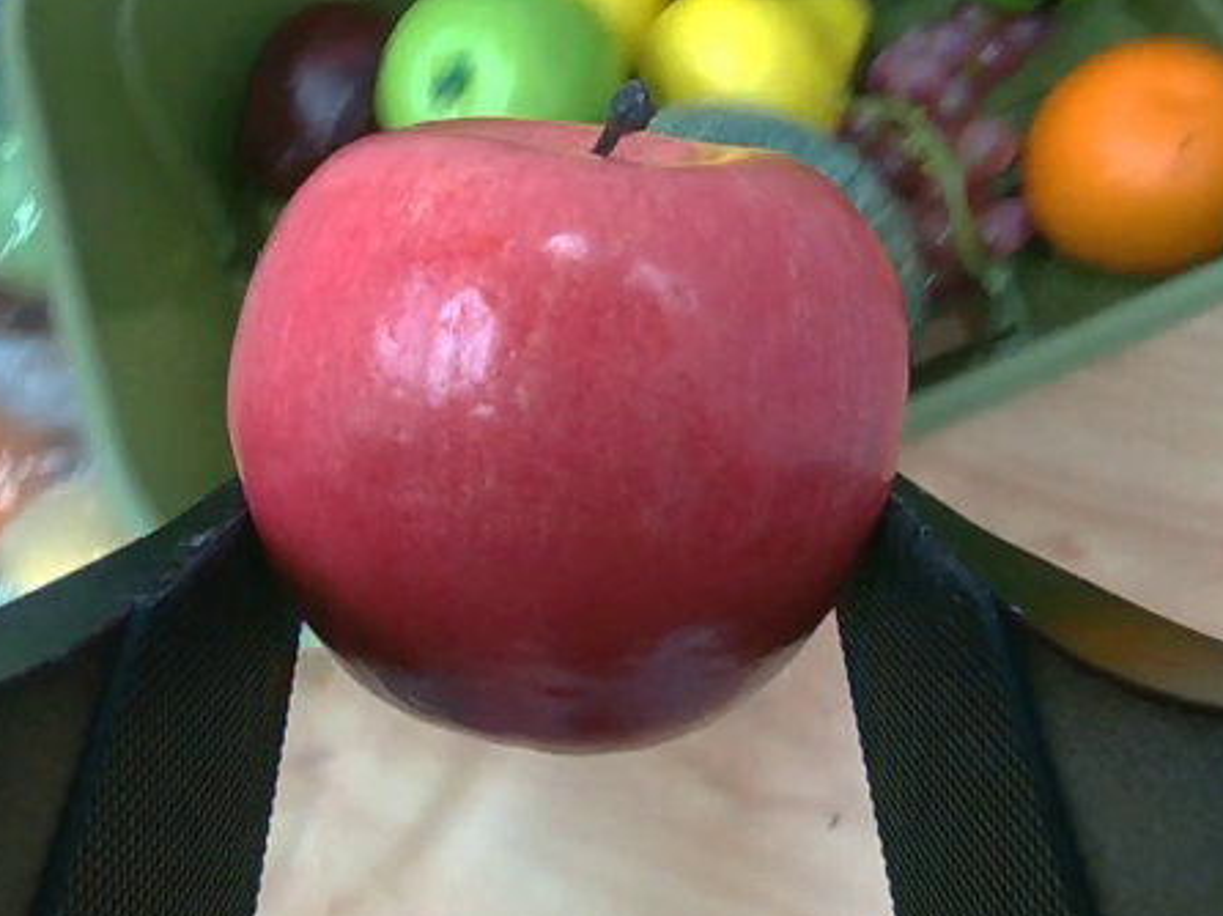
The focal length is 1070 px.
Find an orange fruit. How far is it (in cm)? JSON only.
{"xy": [1153, 149], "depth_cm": 32.6}
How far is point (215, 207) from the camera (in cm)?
40.0
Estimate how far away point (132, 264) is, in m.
0.32
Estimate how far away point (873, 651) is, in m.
0.13
